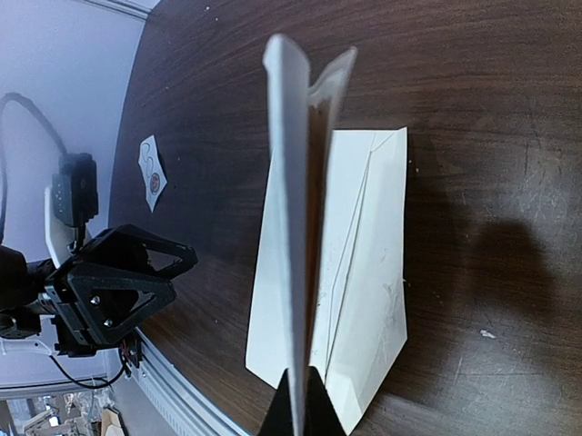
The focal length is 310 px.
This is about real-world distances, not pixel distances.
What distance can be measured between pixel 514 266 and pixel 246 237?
0.216 m

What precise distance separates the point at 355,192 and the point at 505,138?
104 mm

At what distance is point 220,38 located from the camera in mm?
341

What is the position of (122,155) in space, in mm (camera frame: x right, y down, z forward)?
(-365, -127, 574)

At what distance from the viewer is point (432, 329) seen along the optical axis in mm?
163

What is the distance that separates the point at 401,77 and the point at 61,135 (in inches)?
28.77

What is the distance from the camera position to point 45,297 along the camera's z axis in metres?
0.207

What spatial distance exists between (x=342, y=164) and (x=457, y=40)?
0.119 metres

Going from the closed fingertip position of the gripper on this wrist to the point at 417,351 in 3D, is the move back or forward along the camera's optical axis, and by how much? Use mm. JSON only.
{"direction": "forward", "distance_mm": 75}

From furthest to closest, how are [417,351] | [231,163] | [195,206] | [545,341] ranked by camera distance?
[195,206] → [231,163] → [417,351] → [545,341]

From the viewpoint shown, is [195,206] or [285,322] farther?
[195,206]

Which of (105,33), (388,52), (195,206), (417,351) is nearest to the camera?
(417,351)

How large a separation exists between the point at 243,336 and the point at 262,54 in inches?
10.99

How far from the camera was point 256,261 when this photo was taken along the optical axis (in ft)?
0.878

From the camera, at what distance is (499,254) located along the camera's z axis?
141 millimetres

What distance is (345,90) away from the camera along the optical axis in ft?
0.703

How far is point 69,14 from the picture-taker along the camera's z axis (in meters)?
0.511

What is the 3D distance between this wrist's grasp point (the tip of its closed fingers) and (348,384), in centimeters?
12.9

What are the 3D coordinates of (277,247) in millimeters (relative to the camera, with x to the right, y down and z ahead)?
(-14, 26, 251)

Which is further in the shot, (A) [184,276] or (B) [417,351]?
(A) [184,276]

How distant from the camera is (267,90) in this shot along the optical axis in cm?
27.3

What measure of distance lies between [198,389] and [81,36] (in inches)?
31.99

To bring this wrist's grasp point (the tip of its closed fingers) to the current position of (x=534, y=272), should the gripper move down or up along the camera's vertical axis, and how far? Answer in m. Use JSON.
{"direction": "up", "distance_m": 0.025}

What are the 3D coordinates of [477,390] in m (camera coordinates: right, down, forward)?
(0.106, 0.102, 0.138)

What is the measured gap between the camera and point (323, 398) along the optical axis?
0.071 metres

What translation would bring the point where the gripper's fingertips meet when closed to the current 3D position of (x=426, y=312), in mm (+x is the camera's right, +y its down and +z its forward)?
(76, 3, 75)

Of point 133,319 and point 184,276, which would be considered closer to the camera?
point 133,319
